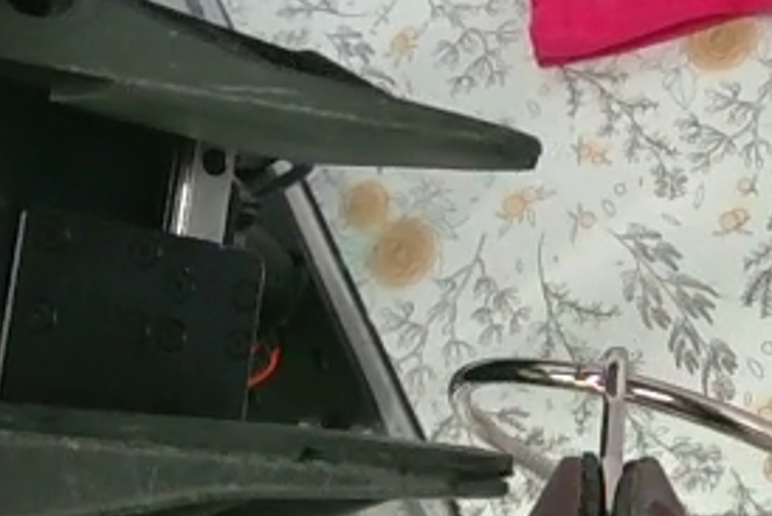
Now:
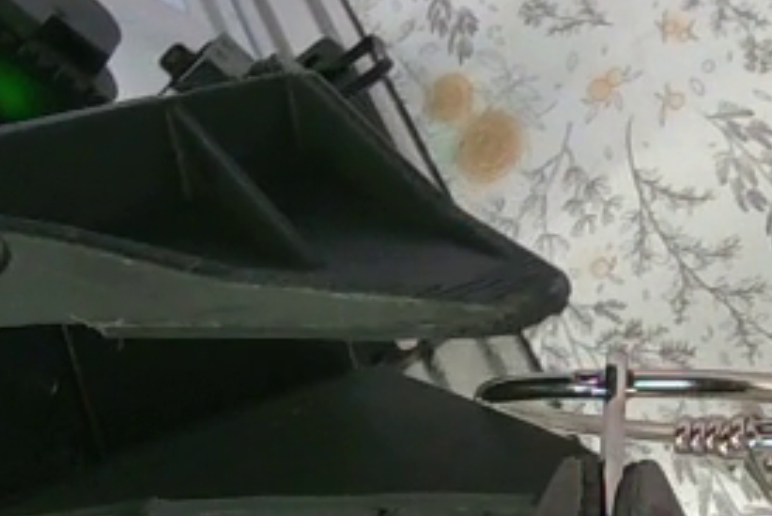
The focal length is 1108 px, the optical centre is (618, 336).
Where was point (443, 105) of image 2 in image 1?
[359, 211]
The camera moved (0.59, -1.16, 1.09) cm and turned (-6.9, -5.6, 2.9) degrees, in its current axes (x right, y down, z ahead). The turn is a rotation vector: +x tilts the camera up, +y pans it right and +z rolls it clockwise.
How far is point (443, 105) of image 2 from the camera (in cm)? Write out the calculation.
Same point in image 1: (359, 211)
Lens distortion: small
Without the rotation = (359, 211) rotated by (6.9, 5.6, -2.9) degrees = (458, 88)
Parallax in y = 88 - 105 = -17 px
Pixels from centre = 88 - 336 = -248 px
Depth = (focal length * move down - pixels from centre * move ahead) / parallax = (1108 * (-1.16) - (-248) * 1.09) / (-17) = (-1285.28 - (-270.32)) / (-17) = -1014.96 / (-17) = 59.7 cm
